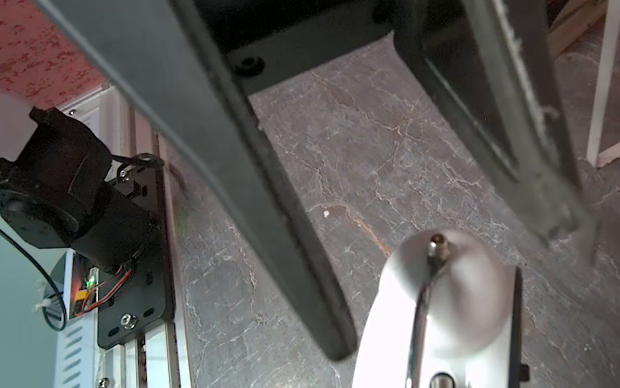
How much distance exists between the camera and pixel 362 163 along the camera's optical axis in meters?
0.433

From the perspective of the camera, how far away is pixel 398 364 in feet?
0.349

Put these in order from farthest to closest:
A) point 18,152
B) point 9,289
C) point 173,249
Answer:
point 9,289
point 173,249
point 18,152

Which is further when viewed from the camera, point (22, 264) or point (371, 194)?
point (22, 264)

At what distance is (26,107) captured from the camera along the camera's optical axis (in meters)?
0.385

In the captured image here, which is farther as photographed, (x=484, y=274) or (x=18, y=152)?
(x=18, y=152)

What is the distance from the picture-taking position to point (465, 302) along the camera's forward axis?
0.104 m

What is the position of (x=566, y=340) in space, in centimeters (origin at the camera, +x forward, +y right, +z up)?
(26.9, 17.9, -9.5)

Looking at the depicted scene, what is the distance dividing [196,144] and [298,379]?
310 mm

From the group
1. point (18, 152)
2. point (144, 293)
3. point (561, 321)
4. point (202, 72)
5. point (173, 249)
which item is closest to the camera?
point (202, 72)

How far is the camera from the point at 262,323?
1.261 feet

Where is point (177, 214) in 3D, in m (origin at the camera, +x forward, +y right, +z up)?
(0.502, -0.134, -0.021)

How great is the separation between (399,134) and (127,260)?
29.1 cm

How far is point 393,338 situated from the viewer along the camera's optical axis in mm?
108

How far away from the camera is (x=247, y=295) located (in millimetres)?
407

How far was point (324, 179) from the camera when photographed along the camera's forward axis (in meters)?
0.442

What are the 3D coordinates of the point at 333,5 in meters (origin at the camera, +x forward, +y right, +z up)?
(0.112, 0.007, 0.044)

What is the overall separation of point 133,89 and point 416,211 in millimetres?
332

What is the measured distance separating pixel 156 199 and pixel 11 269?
185 millimetres

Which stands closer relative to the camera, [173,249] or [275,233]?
[275,233]

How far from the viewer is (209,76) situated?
0.068 meters

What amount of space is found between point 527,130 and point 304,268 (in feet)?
0.150

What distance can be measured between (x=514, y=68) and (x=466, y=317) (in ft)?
0.195
